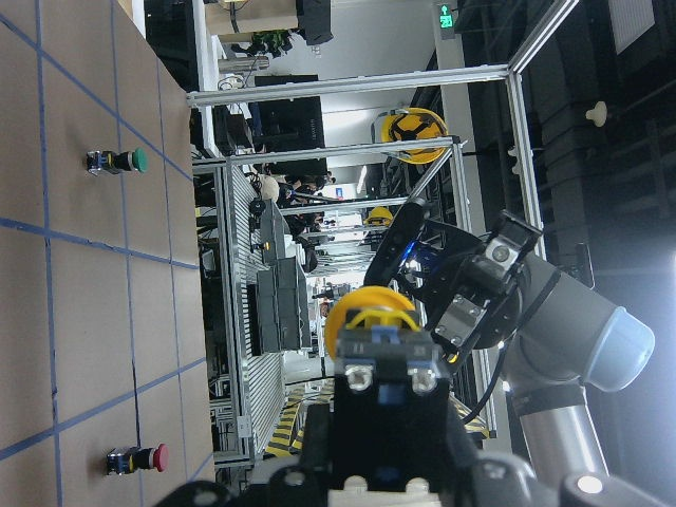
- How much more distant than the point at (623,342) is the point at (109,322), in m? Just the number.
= 0.323
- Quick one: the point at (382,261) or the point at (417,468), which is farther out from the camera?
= point at (382,261)
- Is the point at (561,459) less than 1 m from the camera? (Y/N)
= Y.
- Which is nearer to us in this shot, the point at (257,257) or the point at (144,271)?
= point at (144,271)
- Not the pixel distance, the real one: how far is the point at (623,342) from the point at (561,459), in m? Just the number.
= 0.134
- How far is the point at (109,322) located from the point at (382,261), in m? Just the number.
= 0.549
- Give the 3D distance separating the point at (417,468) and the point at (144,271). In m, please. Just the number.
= 0.872
